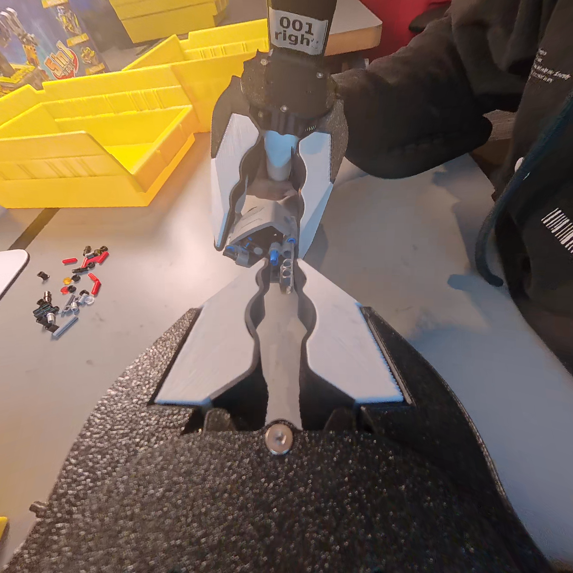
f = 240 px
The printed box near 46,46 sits 418 mm from the camera.
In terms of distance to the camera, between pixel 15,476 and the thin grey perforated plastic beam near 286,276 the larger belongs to pixel 15,476.
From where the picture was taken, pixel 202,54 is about 501 mm away.
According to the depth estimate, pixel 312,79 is 186 mm from the camera.
